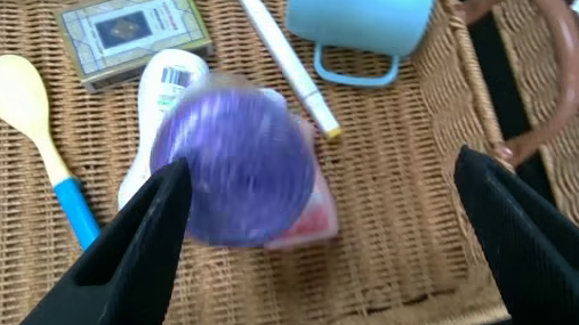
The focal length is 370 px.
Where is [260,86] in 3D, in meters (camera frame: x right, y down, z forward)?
(-0.023, -0.060, 0.296)

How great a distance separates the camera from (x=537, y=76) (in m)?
0.319

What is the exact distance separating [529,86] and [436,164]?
120mm

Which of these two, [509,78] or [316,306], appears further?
[509,78]

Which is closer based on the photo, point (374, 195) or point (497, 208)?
point (497, 208)

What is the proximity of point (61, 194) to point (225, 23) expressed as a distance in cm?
18.1

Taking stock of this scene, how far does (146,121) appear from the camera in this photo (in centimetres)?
23.8

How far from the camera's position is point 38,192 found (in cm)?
25.3

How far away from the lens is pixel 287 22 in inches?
10.92

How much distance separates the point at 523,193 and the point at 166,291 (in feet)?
0.317

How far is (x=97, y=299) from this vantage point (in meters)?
0.070

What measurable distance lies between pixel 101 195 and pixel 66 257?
46mm

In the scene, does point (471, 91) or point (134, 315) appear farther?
point (471, 91)

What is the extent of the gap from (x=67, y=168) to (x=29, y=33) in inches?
4.48

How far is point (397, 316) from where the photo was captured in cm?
23.1

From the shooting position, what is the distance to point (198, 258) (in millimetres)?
254

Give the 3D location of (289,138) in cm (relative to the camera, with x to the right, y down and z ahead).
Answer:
(0.0, -0.9, 14.2)

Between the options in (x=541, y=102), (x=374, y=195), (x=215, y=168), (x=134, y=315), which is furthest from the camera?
(x=541, y=102)

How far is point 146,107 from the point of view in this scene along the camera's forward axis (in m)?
0.241

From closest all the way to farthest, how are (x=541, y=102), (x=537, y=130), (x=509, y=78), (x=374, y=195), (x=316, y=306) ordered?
(x=537, y=130) < (x=316, y=306) < (x=374, y=195) < (x=541, y=102) < (x=509, y=78)

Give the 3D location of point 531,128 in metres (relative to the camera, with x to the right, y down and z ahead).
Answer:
(0.216, -0.031, 0.326)

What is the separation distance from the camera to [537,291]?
8.1 cm

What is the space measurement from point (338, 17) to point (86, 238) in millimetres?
225
